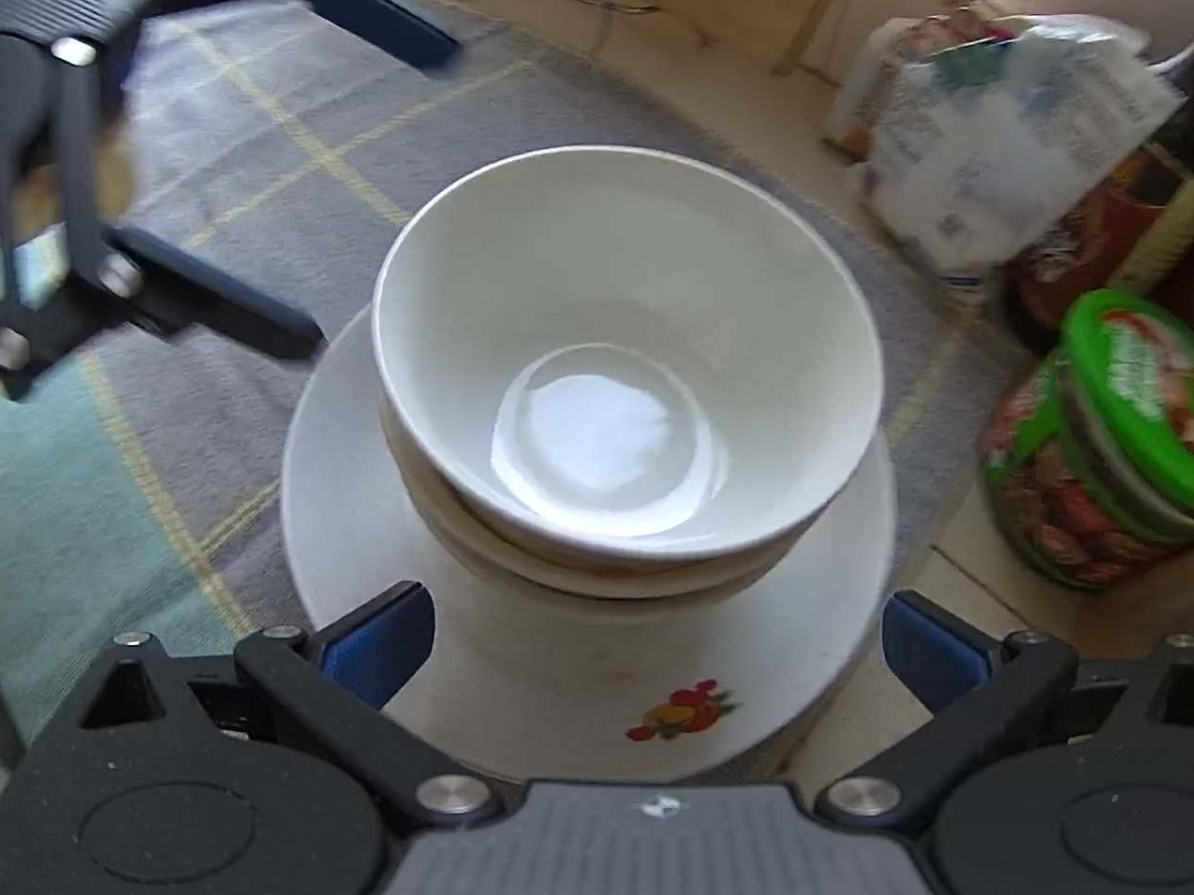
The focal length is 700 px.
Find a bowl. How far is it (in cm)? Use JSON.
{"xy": [635, 361], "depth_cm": 16.5}
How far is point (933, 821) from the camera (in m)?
0.055
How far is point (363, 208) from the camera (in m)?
0.294
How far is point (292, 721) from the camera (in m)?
0.066
